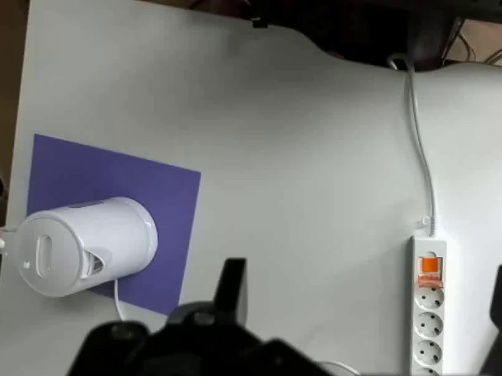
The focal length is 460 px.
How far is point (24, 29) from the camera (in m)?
1.08
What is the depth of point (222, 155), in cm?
74.2
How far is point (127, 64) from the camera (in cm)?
75.8
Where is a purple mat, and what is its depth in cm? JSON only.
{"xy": [175, 206], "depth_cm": 77.5}
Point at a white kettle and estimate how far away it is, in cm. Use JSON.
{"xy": [97, 244], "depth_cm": 64.2}
